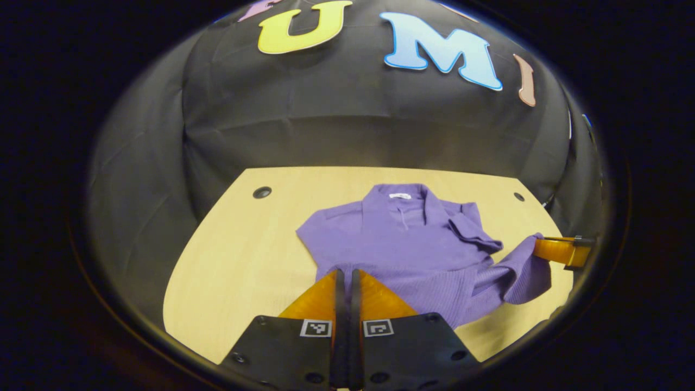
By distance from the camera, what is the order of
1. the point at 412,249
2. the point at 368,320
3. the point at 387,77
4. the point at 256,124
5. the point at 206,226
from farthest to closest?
1. the point at 256,124
2. the point at 387,77
3. the point at 206,226
4. the point at 412,249
5. the point at 368,320

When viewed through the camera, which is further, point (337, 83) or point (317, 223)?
point (337, 83)

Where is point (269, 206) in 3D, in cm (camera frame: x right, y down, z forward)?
(-19.4, 2.0, 40.8)

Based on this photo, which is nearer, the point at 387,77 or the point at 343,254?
the point at 343,254

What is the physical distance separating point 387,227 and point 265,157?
1.744ft

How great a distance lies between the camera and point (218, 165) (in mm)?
648

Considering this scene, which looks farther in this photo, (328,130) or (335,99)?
(328,130)

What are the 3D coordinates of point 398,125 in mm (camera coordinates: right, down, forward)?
(162, -262, 480)

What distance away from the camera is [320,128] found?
1.684ft

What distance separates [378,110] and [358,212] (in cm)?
35.8

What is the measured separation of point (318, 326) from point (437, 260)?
9.69 inches

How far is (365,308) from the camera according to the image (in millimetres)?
91

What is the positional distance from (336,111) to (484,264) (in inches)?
22.67

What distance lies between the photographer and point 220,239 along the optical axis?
30.7 centimetres

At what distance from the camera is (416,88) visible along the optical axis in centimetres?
38.7

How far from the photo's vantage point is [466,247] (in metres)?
0.254

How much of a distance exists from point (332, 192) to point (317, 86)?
382mm

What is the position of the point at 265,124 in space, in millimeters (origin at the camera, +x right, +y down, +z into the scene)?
(-286, -299, 516)

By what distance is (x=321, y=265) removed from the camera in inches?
10.30

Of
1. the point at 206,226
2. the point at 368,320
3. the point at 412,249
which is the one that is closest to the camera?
the point at 368,320

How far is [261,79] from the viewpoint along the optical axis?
1.345ft

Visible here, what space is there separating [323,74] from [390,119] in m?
0.271

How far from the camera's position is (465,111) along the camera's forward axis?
1.304 feet
